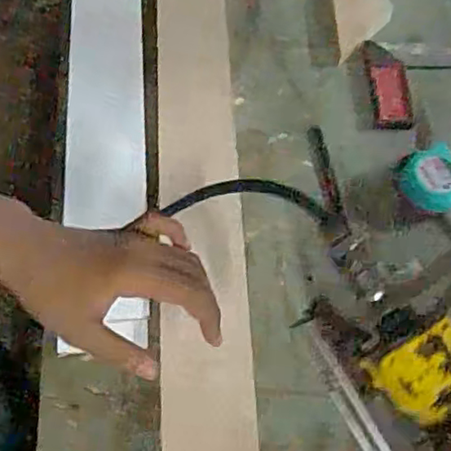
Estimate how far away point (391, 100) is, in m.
0.69
